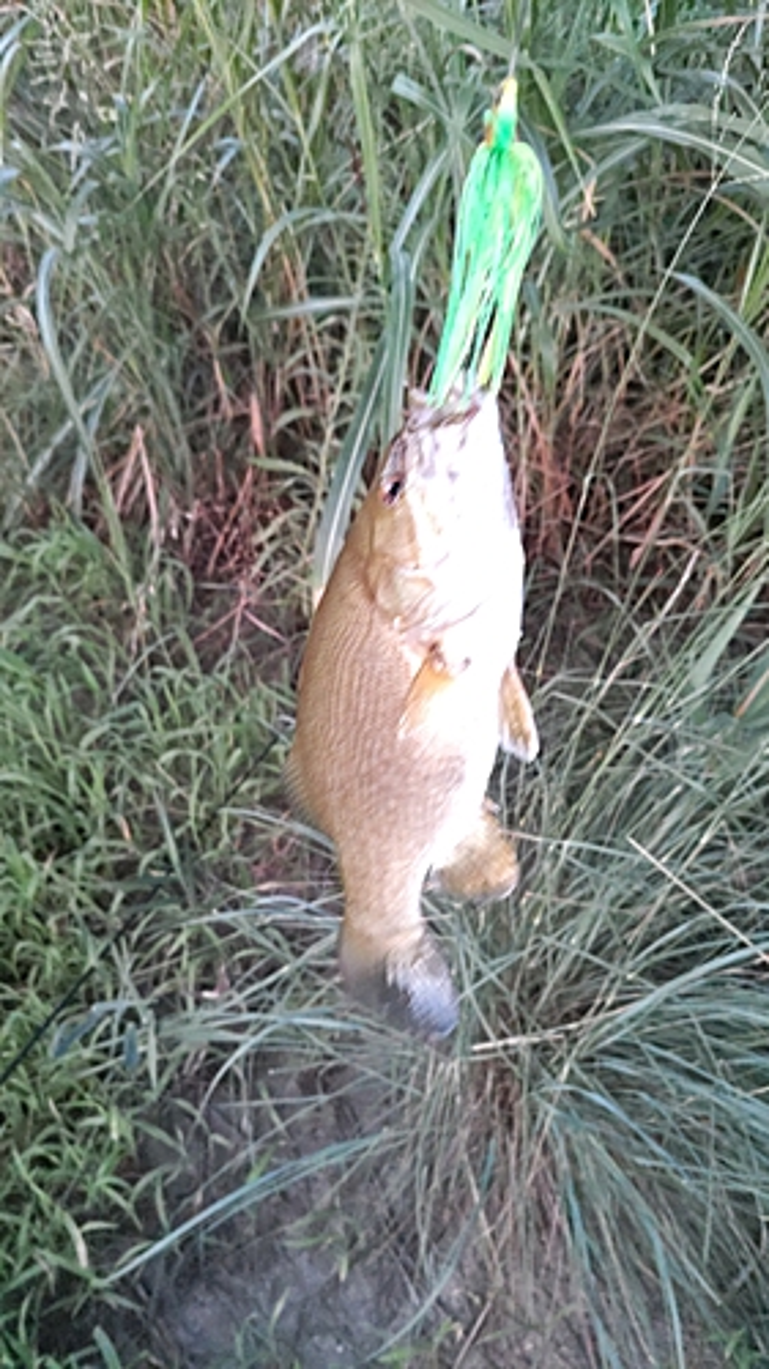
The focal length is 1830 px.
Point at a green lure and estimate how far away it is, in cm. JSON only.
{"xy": [488, 256], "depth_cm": 66.9}
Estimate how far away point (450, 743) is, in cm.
79.1
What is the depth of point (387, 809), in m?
0.832
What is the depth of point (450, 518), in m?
0.741
